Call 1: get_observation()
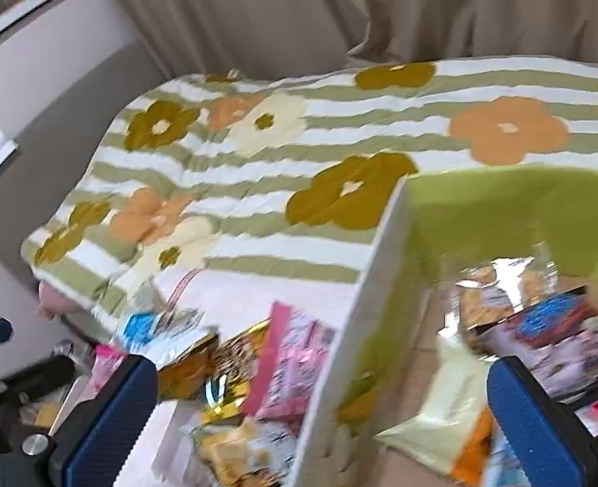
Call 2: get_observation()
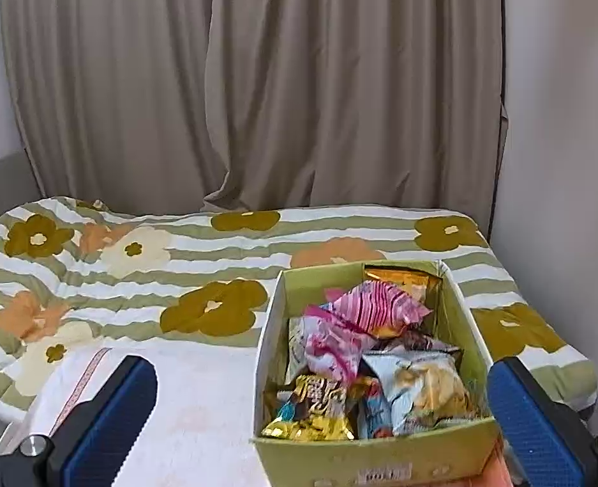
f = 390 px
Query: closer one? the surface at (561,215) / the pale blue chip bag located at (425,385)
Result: Closer: the pale blue chip bag located at (425,385)
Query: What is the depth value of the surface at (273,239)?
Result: That's 1.359 metres.
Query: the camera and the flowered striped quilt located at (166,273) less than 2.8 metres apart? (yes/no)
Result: Yes.
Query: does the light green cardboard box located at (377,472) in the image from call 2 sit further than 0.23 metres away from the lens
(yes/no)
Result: Yes.
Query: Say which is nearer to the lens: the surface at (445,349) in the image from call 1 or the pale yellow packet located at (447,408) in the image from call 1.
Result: The pale yellow packet located at (447,408) in the image from call 1 is closest.
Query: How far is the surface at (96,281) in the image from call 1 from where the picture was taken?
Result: Somewhere near 0.923 metres.
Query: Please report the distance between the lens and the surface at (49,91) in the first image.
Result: Around 1.252 metres.
